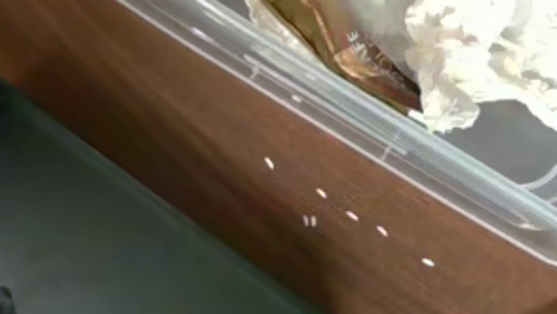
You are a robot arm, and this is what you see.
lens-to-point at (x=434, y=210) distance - 33 cm
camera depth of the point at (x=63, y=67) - 37 cm
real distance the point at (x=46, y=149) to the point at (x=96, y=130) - 3 cm
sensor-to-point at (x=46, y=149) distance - 36 cm
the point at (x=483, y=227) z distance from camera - 33 cm
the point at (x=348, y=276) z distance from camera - 33 cm
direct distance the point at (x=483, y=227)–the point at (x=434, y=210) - 3 cm
